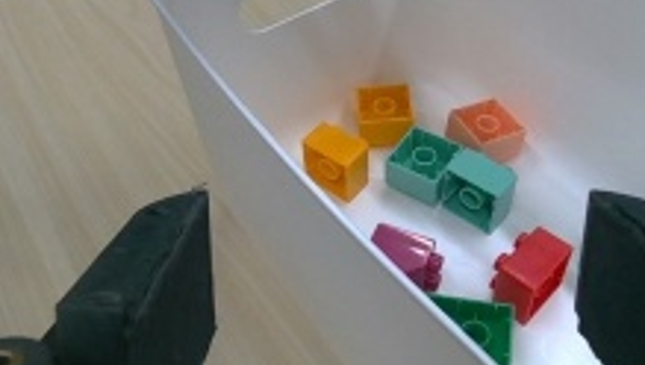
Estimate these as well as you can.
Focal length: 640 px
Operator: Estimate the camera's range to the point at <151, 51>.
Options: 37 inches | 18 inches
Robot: 18 inches
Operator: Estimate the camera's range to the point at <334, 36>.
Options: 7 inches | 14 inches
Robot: 14 inches
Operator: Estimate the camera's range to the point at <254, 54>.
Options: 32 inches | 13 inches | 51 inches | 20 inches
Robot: 13 inches
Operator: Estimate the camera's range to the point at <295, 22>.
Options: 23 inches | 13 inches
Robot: 13 inches
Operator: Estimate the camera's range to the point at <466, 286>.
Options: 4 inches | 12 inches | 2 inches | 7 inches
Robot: 12 inches
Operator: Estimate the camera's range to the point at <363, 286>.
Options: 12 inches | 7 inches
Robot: 7 inches
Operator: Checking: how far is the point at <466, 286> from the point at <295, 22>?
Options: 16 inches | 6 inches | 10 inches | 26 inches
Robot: 6 inches
